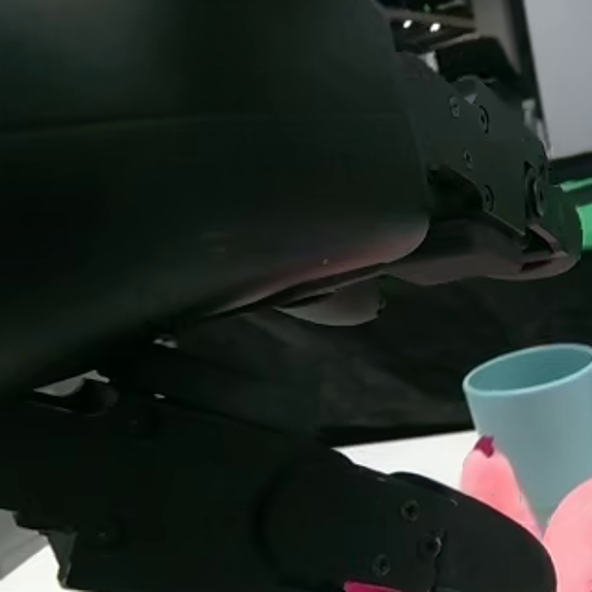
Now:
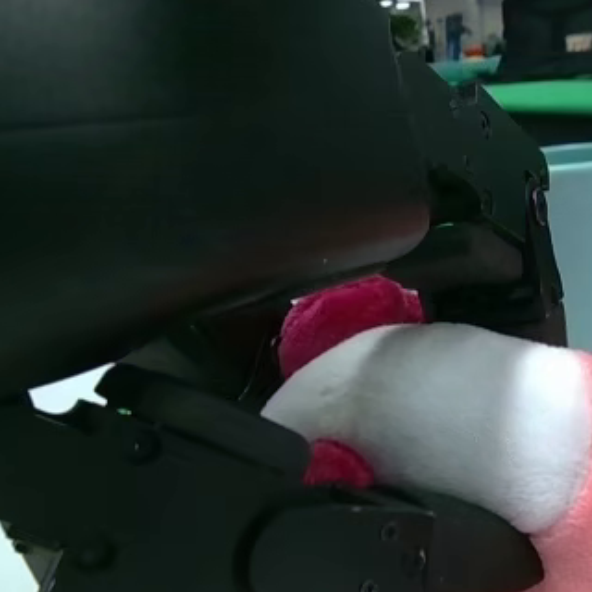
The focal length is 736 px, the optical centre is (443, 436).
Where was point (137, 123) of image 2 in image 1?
on the gripper
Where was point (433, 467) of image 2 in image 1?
out of view
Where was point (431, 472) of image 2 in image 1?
out of view
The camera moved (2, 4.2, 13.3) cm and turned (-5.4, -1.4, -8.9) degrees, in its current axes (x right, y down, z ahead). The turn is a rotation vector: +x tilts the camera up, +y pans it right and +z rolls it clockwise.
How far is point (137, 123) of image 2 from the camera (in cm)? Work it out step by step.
Match in image 1: it moves with the camera, so can't triangulate
Depth ≈ 6.1 cm
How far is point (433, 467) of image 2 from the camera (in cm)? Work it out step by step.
Match in image 1: out of view, so can't triangulate
Depth ≈ 11.3 cm
